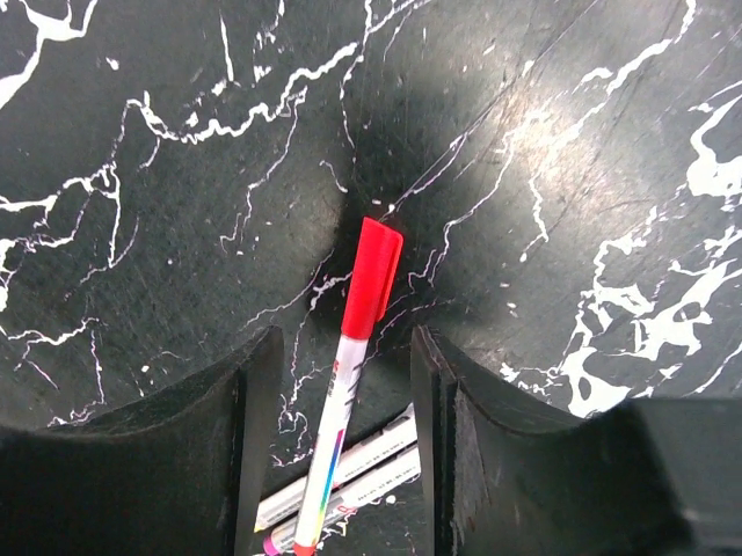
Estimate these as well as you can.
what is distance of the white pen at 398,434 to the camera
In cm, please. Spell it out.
eighteen centimetres

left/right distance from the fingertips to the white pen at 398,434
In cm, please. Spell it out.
right two centimetres

